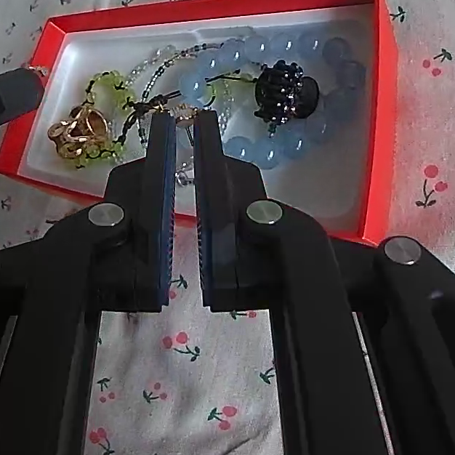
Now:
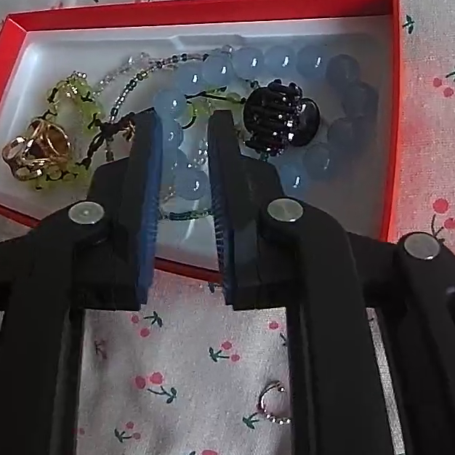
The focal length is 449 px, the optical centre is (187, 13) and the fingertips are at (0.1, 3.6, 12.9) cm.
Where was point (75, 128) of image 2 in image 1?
[110, 112]
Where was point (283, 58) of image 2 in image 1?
[286, 43]
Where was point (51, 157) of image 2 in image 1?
[90, 137]
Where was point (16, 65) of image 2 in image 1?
[56, 63]
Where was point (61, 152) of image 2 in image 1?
[99, 133]
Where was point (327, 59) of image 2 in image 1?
[323, 41]
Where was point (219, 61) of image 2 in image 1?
[233, 48]
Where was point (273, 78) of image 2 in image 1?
[278, 59]
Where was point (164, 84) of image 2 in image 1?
[187, 70]
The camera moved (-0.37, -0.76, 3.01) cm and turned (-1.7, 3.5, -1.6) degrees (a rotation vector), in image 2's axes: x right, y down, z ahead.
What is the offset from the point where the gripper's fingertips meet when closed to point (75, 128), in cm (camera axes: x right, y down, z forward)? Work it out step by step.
Same point in image 1: (110, 112)
Lens distortion: too large to triangulate
Estimated depth ≈ 17.6 cm
Right of the camera ≈ -4.6 cm
Down from the camera ≈ 4.7 cm
Offset = (right, down, depth) − fingertips = (-4.6, 4.7, 17.6) − (0.1, 3.6, 12.9) = (-4.7, 1.1, 4.7) cm
Would closing now pinch that exact spot? no
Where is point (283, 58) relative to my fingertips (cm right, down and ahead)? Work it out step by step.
Same point in image 1: (286, 43)
Lens distortion: small
With the camera's turn undone = (286, 43) rotated by (1.7, -3.5, 1.6) degrees = (257, 32)
Parallax in x = 257 − 283 = -26 px
Pixels from centre = 257 − 187 = 70 px
Depth = (focal length × move right − pixels from centre × move ahead) ÷ parallax = (449 × (-0.37) − 70 × 3.01) ÷ (-26) = (-166.13 − 210.7) ÷ (-26) = -376.83 ÷ (-26) = 14.5 cm
Right of the camera = (x − centre x) × depth ÷ focal length = (283 − 187) × 14.5 ÷ 449 = 3.1 cm
Down from the camera = (y − centre y) × depth ÷ focal length = (58 − 13) × 14.5 ÷ 449 = 1.5 cm
Offset = (right, down, depth) − fingertips = (3.1, 1.5, 14.5) − (0.1, 3.6, 12.9) = (3.0, -2.1, 1.6) cm
Would closing now pinch that exact spot? no
